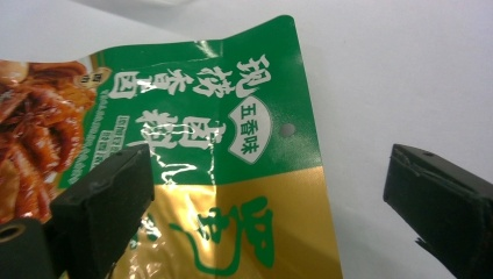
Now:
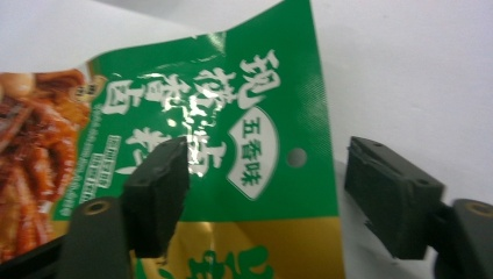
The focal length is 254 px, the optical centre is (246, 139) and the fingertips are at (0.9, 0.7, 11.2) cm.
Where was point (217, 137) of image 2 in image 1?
[218, 120]
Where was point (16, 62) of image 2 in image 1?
[6, 51]
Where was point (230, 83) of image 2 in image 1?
[228, 78]
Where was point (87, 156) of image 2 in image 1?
[95, 133]
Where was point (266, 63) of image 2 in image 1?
[259, 64]
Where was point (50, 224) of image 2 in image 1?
[56, 192]
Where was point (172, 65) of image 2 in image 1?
[176, 62]
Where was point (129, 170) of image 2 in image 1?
[139, 143]
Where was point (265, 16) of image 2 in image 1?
[257, 30]
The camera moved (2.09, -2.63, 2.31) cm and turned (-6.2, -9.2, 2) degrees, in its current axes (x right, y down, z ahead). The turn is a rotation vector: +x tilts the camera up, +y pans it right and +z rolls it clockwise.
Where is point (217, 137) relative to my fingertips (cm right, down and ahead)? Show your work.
Match in image 1: (218, 120)
Lens distortion: small
With the camera's turn undone = (218, 120) rotated by (6.2, 9.2, -2) degrees = (258, 92)
Parallax in y = 92 - 137 = -45 px
Pixels from centre = 92 - 139 = -47 px
Depth = (focal length × move down - pixels from centre × move ahead) / parallax = (254 × (-2.63) - (-47) × 2.31) / (-45) = (-668.02 - (-108.57)) / (-45) = -559.45 / (-45) = 12.4 cm
Right of the camera = (x - centre x) × depth / focal length = (217 - 246) × 12.4 / 254 = -1.4 cm
Down from the camera = (y - centre y) × depth / focal length = (137 - 139) × 12.4 / 254 = -0.1 cm
From the fingertips = (right, down, depth) - fingertips = (-1.4, -0.1, 12.4) - (0.9, 0.7, 11.2) = (-2.3, -0.8, 1.2) cm
Would the fingertips close on that exact spot? maybe
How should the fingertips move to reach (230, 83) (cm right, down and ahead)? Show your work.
Match in image 1: (228, 78)
Lens distortion: small
With the camera's turn undone = (228, 78) rotated by (6.2, 9.2, -2) degrees = (266, 48)
Parallax in x = 266 - 230 = 36 px
Pixels from centre = 266 - 246 = 20 px
Depth = (focal length × move right - pixels from centre × move ahead) / parallax = (254 × 2.09 - 20 × 2.31) / 36 = (530.86 - 46.2) / 36 = 484.66 / 36 = 13.5 cm
Right of the camera = (x - centre x) × depth / focal length = (230 - 246) × 13.5 / 254 = -0.9 cm
Down from the camera = (y - centre y) × depth / focal length = (83 - 139) × 13.5 / 254 = -3.0 cm
From the fingertips = (right, down, depth) - fingertips = (-0.9, -3.0, 13.5) - (0.9, 0.7, 11.2) = (-1.8, -3.7, 2.3) cm
Would the fingertips close on that exact spot? no
